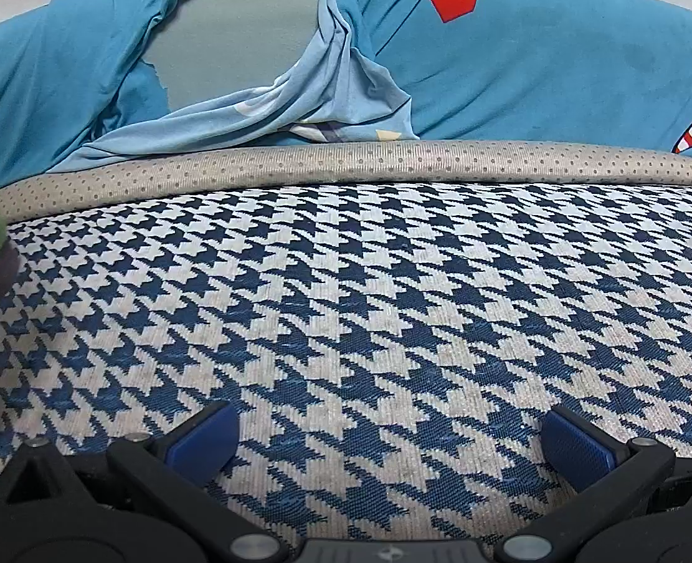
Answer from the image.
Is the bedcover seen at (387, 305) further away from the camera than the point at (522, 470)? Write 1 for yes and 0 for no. 1
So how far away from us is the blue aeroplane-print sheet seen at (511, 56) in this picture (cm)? about 31.5 centimeters
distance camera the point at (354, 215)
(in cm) about 26.3 centimeters
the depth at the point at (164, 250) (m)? about 0.242 meters
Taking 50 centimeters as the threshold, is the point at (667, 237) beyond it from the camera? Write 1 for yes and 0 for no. 0
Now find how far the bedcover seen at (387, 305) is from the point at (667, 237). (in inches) about 7.4 inches
